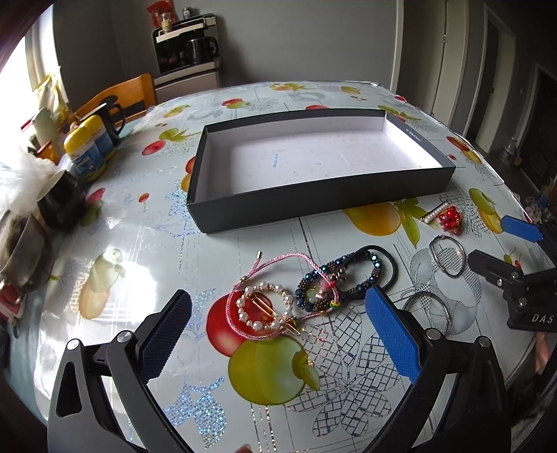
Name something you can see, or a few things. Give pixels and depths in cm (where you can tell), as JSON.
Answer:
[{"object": "pearl hair clip", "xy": [265, 307], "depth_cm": 14.9}, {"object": "table", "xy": [139, 279], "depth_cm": 16.6}, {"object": "pink cord", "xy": [279, 260]}]

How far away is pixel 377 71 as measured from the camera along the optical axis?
1164 mm

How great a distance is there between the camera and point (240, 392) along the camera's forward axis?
0.109 m

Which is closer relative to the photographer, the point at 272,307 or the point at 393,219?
the point at 272,307

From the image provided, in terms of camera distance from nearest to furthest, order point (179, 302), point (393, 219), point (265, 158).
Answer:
point (179, 302) → point (393, 219) → point (265, 158)

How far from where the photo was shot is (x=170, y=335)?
0.081 meters

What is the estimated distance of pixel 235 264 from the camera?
173 millimetres

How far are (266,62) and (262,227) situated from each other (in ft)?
4.610

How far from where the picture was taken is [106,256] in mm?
183

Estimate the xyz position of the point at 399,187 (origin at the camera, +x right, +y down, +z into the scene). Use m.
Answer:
(0.124, -0.044, 0.193)

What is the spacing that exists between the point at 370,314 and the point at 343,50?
1641 millimetres

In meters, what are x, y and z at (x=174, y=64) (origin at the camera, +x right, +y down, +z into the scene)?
(-0.654, -1.035, 0.921)

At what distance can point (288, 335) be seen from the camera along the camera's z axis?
0.134 meters

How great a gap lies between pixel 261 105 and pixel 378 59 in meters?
1.428

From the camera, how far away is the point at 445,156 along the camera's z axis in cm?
19.4

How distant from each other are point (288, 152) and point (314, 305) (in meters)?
0.200

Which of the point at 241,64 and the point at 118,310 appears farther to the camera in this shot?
the point at 241,64

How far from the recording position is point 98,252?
0.187 meters
